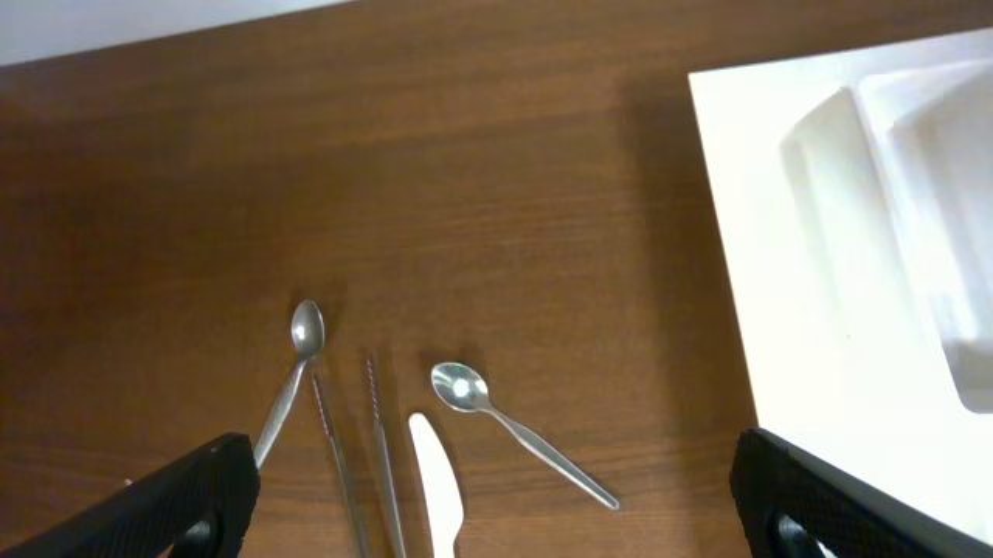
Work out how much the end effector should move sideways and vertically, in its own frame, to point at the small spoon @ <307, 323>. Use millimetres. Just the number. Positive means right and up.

[-135, -110]

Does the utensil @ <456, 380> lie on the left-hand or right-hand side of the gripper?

left

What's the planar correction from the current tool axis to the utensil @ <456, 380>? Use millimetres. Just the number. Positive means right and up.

[-28, -133]

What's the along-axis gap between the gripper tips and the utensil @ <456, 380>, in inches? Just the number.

7.8

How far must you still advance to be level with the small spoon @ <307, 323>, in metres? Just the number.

0.234

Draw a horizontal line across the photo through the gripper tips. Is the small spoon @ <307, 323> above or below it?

above

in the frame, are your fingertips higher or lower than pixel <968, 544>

higher

